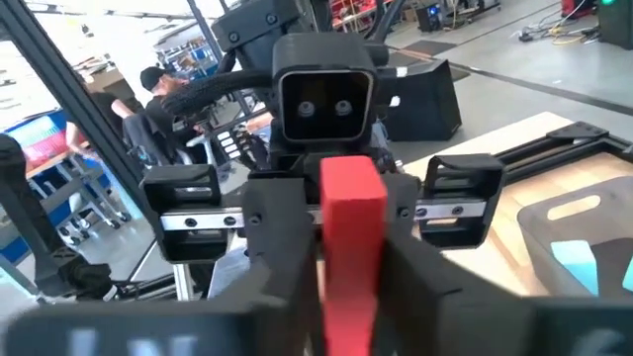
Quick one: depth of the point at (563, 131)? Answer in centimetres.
55.4cm
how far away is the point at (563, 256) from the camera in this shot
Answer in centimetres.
31.0cm
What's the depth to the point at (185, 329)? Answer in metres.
0.034m
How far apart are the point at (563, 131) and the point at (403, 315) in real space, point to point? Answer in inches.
25.4in
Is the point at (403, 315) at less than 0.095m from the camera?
Yes
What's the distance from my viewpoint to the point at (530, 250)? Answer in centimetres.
35.7cm
